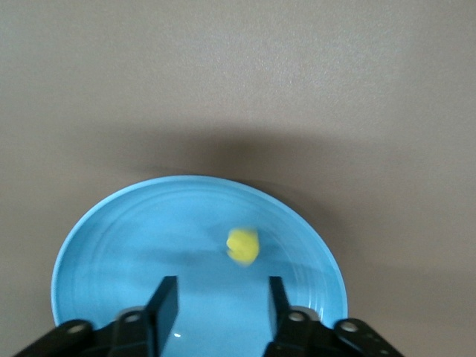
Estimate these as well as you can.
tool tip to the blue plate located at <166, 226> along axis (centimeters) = 3
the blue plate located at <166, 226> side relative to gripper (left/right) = left
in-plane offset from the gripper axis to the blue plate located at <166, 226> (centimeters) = 4 to the left and 3 up
